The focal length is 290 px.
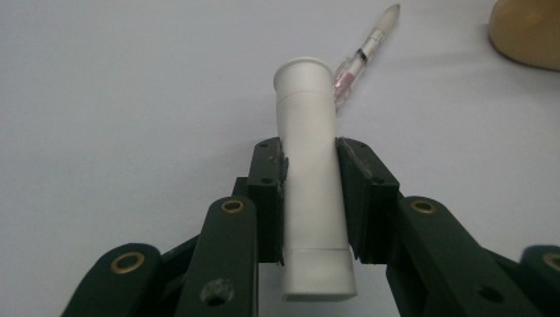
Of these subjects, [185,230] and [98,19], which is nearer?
[185,230]

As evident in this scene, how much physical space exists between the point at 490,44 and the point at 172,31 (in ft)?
0.784

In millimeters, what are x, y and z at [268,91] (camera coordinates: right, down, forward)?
(-7, -40, 171)

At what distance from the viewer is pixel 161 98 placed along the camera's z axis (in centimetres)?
16.2

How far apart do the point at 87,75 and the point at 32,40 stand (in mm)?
56

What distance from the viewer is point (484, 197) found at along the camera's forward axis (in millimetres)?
139

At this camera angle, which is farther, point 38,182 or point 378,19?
point 378,19

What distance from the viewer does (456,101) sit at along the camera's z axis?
0.179 meters

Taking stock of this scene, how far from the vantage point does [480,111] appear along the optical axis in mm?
175

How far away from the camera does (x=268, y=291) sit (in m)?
0.107

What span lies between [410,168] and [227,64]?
0.126 meters

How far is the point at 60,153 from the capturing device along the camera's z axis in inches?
5.36

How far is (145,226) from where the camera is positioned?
0.119m

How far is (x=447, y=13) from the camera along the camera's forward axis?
0.243 metres

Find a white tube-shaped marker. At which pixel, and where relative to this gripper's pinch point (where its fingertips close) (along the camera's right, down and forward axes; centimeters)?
(311, 164), offset (0.0, 0.0, -2.2)

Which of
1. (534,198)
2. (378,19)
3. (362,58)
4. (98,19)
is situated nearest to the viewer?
(534,198)

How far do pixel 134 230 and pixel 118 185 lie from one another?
2.5cm

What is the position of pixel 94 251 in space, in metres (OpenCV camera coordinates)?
(-0.073, 0.036, 0.111)
